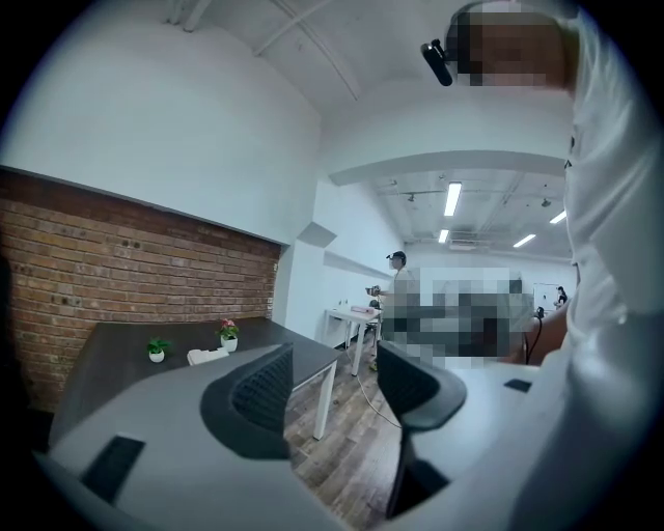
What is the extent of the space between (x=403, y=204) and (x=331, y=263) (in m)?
2.563

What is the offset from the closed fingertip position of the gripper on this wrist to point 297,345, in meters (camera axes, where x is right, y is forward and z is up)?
(-0.225, 0.762, -0.436)

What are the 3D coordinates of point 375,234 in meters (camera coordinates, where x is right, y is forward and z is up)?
(0.836, 3.025, 0.608)

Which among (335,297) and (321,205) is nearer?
(321,205)

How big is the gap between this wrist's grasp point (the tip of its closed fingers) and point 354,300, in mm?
2766

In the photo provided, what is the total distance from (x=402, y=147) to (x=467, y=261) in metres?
5.267

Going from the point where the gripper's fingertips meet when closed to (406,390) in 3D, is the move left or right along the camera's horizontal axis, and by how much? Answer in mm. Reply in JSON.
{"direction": "right", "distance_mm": 35}

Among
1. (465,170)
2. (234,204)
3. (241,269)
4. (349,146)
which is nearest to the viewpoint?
(234,204)

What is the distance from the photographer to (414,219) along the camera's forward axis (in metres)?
4.039

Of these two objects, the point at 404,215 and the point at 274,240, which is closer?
the point at 274,240

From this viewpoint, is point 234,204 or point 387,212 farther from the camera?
point 387,212

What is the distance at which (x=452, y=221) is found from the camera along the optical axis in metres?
3.682

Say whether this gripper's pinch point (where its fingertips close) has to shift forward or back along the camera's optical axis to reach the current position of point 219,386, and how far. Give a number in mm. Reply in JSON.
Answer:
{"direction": "back", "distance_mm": 62}

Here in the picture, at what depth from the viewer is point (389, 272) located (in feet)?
13.359

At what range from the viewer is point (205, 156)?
67.7cm

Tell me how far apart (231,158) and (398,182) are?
2.777 metres

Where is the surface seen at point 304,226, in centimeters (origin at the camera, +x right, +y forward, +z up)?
(-23.9, 126.8, 32.3)

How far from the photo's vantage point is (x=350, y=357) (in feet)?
7.177

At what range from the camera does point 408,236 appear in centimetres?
526.1

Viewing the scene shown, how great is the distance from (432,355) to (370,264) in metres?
2.886

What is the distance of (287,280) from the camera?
1.300 meters

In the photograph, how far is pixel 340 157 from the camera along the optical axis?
131.7cm

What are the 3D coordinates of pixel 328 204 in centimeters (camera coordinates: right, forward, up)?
(-4.5, 140.0, 56.6)

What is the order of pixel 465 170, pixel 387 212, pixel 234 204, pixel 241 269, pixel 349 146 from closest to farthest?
pixel 234 204 < pixel 241 269 < pixel 349 146 < pixel 465 170 < pixel 387 212

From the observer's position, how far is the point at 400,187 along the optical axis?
109.26 inches

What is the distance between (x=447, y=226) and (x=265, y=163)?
498.6 cm

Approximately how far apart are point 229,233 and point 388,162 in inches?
53.43
